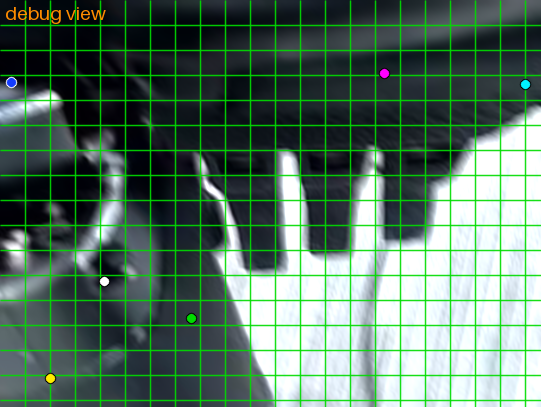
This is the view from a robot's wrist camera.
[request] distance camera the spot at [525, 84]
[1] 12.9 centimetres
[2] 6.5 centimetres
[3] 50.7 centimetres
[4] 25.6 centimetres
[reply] [2]
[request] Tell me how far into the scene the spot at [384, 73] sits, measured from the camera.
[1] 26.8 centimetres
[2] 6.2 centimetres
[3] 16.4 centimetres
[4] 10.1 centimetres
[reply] [2]
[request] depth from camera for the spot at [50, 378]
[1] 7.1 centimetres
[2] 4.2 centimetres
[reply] [1]
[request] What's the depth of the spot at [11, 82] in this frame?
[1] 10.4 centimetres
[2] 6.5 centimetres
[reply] [2]
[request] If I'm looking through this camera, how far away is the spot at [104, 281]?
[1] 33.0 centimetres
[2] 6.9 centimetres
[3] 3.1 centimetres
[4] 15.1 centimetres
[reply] [2]
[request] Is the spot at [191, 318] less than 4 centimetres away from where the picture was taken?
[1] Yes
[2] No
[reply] [2]
